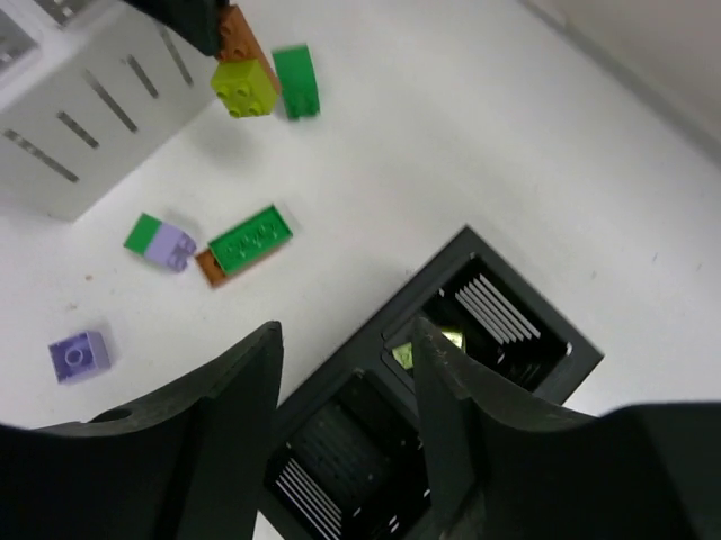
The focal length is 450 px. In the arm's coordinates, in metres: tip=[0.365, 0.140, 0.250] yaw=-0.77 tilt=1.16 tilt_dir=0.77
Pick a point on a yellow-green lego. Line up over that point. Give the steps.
Yellow-green lego: at (241, 84)
Going straight down, the gripper lands at: (344, 357)
Error right in the picture ≈ -0.067 m
Error up in the picture ≈ 0.174 m
Picture right, in the arm's axes = (cos(yaw), sin(yaw)) = (cos(-0.77), sin(-0.77)) = (0.718, -0.696)
Picture up, in the arm's axes = (-sin(yaw), cos(yaw)) = (0.696, 0.718)
Move = error right × picture right + error up × picture up = -0.067 × (0.718, -0.696) + 0.174 × (0.696, 0.718) = (0.073, 0.172) m
New position = tip + move = (0.365, 0.140) + (0.073, 0.172) = (0.438, 0.312) m
Length of the move = √(0.073² + 0.172²) = 0.187 m
Lined up before the move (within 0.02 m)? 0.187 ≥ 0.02, so no
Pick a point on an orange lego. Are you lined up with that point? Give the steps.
Orange lego: at (241, 45)
Going straight down, the gripper lands at: (344, 357)
Error right in the picture ≈ -0.065 m
Error up in the picture ≈ 0.193 m
Picture right, in the arm's axes = (cos(yaw), sin(yaw)) = (cos(-0.77), sin(-0.77)) = (0.718, -0.696)
Picture up, in the arm's axes = (-sin(yaw), cos(yaw)) = (0.696, 0.718)
Move = error right × picture right + error up × picture up = -0.065 × (0.718, -0.696) + 0.193 × (0.696, 0.718) = (0.088, 0.184) m
New position = tip + move = (0.365, 0.140) + (0.088, 0.184) = (0.453, 0.324) m
Length of the move = √(0.088² + 0.184²) = 0.204 m
Lined up (within 0.02 m)? 0.204 ≥ 0.02, so no
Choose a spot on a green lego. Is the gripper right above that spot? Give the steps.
Green lego: at (294, 64)
Going straight down, the gripper lands at: (344, 357)
Error right in the picture ≈ -0.042 m
Error up in the picture ≈ 0.250 m
Picture right, in the arm's axes = (cos(yaw), sin(yaw)) = (cos(-0.77), sin(-0.77)) = (0.718, -0.696)
Picture up, in the arm's axes = (-sin(yaw), cos(yaw)) = (0.696, 0.718)
Move = error right × picture right + error up × picture up = -0.042 × (0.718, -0.696) + 0.250 × (0.696, 0.718) = (0.144, 0.209) m
New position = tip + move = (0.365, 0.140) + (0.144, 0.209) = (0.509, 0.349) m
Length of the move = √(0.144² + 0.209²) = 0.254 m
Lined up (within 0.02 m)? 0.254 ≥ 0.02, so no
